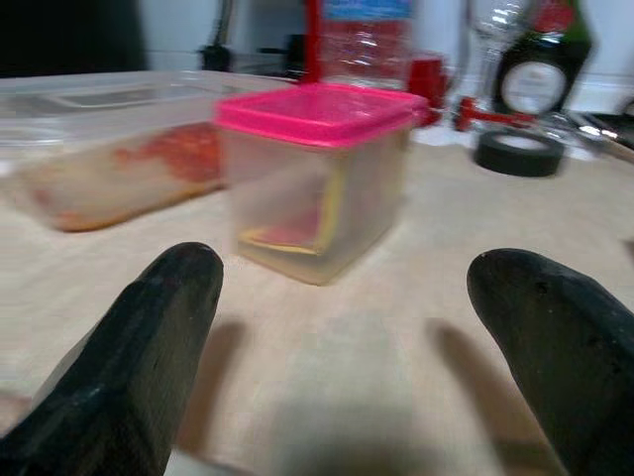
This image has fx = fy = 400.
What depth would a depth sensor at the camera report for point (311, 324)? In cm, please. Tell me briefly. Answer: From where the picture was taken, point (311, 324) is about 15.0 centimetres away.
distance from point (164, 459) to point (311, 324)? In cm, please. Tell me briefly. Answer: Going straight from point (164, 459) to point (311, 324) covers 8.5 centimetres.
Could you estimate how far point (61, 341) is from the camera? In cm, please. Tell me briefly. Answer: Measured from the camera, point (61, 341) is 14.2 centimetres away.
